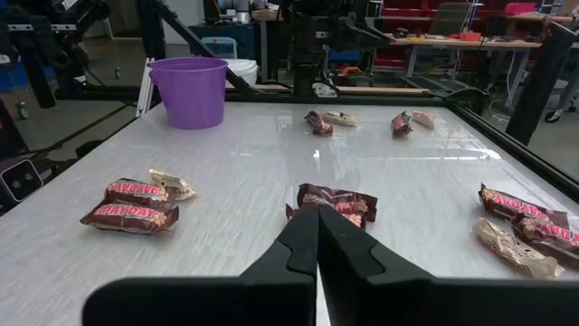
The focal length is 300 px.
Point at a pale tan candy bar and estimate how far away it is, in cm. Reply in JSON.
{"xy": [421, 117], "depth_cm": 62.5}
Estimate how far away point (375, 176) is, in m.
0.438
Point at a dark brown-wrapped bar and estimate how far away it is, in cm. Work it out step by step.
Position in the image: (128, 190)
Endpoints: (106, 188), (174, 197)
Span in the image = √((174 − 106)² + (197 − 188)²) = 69 px
Physical span ≈ 7.7 cm
Depth = focal length × physical span / span in the image = 300 × 7.7 / 69 = 33.5 cm
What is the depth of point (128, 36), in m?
4.979
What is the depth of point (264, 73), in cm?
283.9
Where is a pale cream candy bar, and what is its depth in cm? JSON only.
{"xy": [539, 265], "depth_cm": 27.1}
